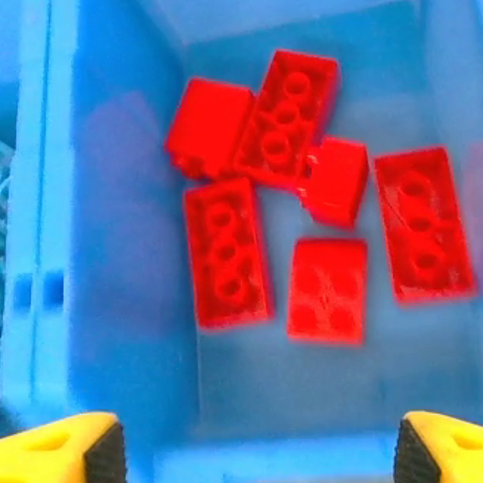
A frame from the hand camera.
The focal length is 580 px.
If this photo were mirrored left-to-right, would the glossy red brick seen at column 330, row 266 then appear to the left of the red lego seen at column 432, row 266?
no

If the red lego seen at column 432, row 266 tows the glossy red brick seen at column 330, row 266 behind it, which way is the pair heading in the image, right or left?
right

